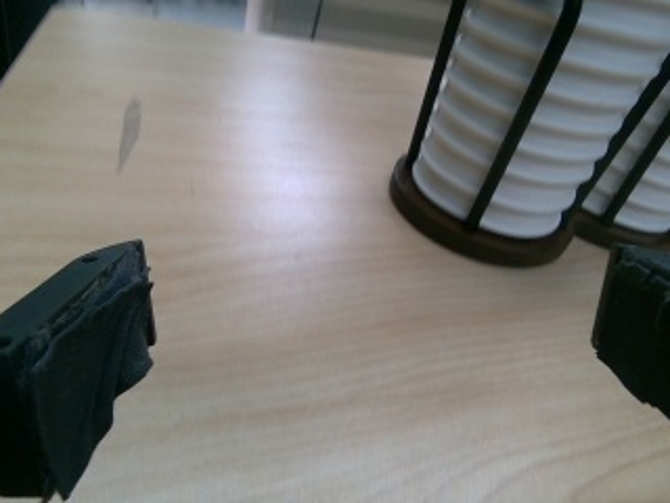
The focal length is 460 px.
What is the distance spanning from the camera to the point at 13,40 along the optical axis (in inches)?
45.25

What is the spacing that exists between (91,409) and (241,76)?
13.68 inches

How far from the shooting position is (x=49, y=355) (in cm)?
6.0

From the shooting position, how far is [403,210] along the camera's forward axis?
9.84 inches

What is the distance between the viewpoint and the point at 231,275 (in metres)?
0.187

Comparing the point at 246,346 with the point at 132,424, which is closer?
the point at 132,424

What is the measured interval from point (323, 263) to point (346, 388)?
65 millimetres

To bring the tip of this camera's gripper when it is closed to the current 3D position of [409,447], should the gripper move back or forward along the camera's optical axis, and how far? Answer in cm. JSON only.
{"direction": "forward", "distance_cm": 3.0}

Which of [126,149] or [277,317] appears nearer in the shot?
[277,317]

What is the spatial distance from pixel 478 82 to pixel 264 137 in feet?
0.456

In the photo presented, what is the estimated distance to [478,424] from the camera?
0.157 meters

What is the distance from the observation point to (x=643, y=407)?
0.181m

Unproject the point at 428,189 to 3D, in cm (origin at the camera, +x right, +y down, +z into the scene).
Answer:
(5.0, -3.3, 24.5)

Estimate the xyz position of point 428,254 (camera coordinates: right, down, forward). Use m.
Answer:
(0.047, 0.002, 0.230)

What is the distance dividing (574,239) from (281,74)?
0.884 ft

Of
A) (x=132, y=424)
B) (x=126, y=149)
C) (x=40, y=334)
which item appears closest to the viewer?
(x=40, y=334)

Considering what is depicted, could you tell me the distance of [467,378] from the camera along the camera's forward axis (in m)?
0.172

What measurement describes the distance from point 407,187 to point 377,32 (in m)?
1.572

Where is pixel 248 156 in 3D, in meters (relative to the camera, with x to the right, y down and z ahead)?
(-0.051, -0.056, 0.267)

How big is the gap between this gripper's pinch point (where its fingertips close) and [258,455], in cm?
6.2

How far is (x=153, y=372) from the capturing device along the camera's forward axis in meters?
0.144

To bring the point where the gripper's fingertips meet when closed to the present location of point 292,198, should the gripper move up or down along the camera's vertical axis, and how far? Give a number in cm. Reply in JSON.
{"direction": "up", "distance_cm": 3.6}

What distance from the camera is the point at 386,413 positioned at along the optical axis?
152mm

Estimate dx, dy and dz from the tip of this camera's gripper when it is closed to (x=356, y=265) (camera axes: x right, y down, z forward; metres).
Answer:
(0.003, -0.001, 0.096)

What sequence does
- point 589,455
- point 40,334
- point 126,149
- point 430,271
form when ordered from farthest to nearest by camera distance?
1. point 126,149
2. point 430,271
3. point 589,455
4. point 40,334

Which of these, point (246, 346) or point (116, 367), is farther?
point (246, 346)

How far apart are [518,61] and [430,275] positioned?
100 millimetres
